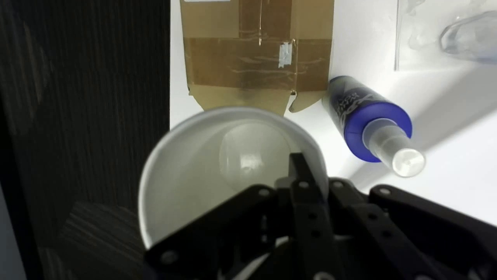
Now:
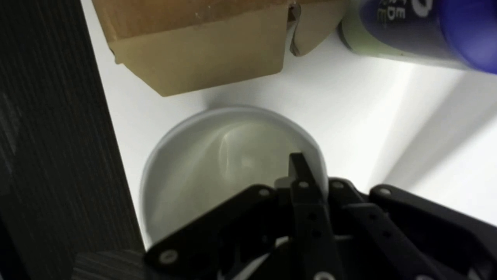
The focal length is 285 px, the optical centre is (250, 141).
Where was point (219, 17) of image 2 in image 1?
[254, 87]
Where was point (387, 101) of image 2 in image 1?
[343, 145]
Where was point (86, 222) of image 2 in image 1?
[90, 176]
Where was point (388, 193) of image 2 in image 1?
on the gripper
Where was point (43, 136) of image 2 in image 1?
[68, 93]
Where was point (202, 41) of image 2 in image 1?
[241, 96]
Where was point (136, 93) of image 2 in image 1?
[191, 108]
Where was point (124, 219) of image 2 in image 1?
[124, 179]
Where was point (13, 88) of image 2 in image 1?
[50, 46]
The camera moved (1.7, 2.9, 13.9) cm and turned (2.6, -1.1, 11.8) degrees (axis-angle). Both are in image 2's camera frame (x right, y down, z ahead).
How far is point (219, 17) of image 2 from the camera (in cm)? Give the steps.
Match in image 1: (254, 87)
Lens distortion: small
With the camera's turn undone = (254, 87) rotated by (-2.6, 1.1, -11.8) degrees = (250, 100)
Shift in y = 100 - 17 = 83 px
Pixels from centre = 100 - 141 = -41 px
Depth = (focal length * move down - pixels from centre * move ahead) / shift = (285 * 2.9 - (-41) * 13.9) / 83 = (826.5 - (-569.9)) / 83 = 1396.4 / 83 = 16.8 cm
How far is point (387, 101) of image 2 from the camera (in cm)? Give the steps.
Match in image 1: (343, 145)
Lens distortion: small
With the camera's turn undone = (343, 145) rotated by (-2.6, 1.1, -11.8) degrees = (349, 138)
Shift in x = 349 - 387 = -38 px
Pixels from centre = 349 - 250 = 99 px
Depth = (focal length * move right - pixels from centre * move ahead) / shift = (285 * 1.7 - 99 * 13.9) / (-38) = (484.5 - 1376.1) / (-38) = -891.6 / (-38) = 23.5 cm
